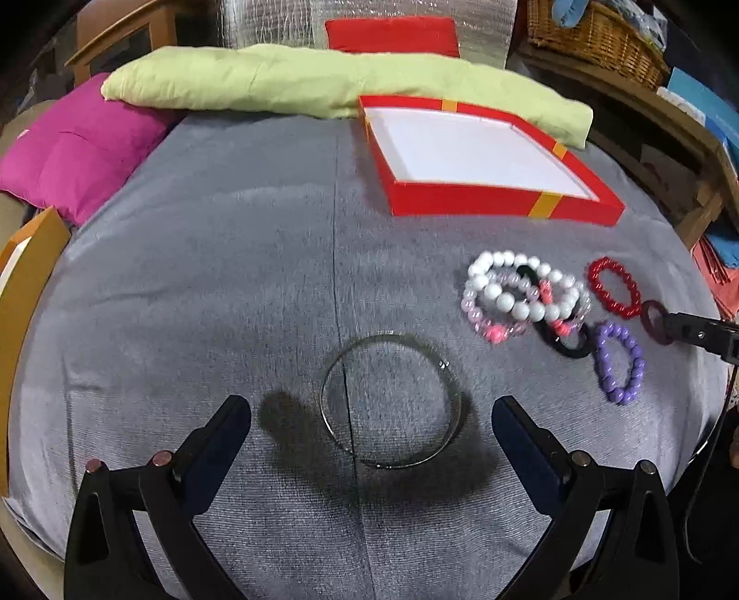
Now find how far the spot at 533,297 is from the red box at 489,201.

95 mm

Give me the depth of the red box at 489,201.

190 mm

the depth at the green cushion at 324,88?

295 mm

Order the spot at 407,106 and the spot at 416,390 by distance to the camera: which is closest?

the spot at 416,390

